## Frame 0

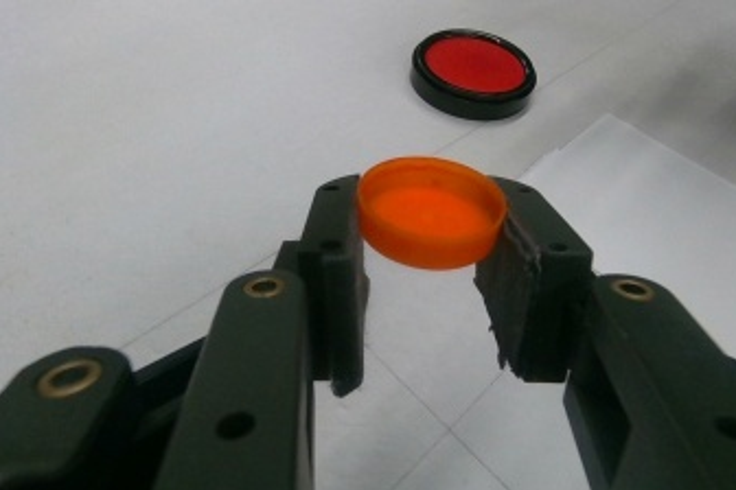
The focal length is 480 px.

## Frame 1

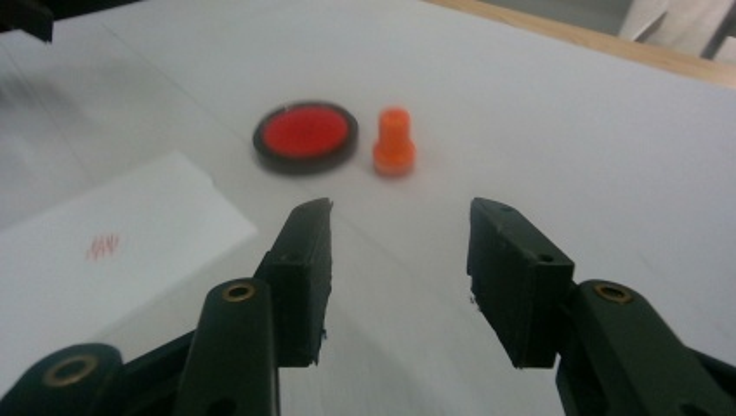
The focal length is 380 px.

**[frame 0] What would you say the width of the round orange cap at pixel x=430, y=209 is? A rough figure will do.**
The round orange cap at pixel x=430, y=209 is approximately 32 mm in width.

